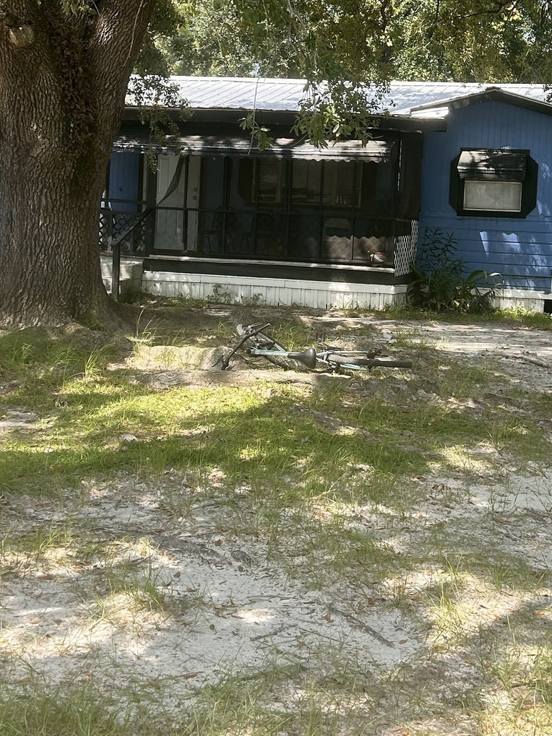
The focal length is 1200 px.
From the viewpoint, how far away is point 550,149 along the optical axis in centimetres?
1817

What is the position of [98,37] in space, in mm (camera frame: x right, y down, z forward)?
(-1675, -3119, 11210)

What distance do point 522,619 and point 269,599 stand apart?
109 cm

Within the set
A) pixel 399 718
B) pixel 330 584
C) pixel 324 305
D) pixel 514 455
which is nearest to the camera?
pixel 399 718

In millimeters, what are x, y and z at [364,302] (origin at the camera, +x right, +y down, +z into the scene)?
(1314, -973, 17757)

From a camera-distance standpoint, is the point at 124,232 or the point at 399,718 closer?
the point at 399,718

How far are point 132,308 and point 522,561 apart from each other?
8293 mm

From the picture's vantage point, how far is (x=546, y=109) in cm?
1777

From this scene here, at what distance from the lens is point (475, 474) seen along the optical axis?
24.9 feet

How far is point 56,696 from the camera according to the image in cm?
432

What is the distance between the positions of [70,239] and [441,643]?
7.51 meters

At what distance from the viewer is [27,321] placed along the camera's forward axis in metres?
11.5

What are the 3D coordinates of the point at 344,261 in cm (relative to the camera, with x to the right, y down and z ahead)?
(104, -164, 1826)

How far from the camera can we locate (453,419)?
912cm

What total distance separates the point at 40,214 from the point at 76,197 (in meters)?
0.38

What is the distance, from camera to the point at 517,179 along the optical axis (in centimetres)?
1830

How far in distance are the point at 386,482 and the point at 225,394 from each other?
2500 mm

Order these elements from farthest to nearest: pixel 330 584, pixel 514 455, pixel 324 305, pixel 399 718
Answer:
pixel 324 305 > pixel 514 455 > pixel 330 584 > pixel 399 718

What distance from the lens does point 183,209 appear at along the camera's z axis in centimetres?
1885

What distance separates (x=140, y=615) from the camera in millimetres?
5147

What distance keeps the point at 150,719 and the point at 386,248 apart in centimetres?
1415
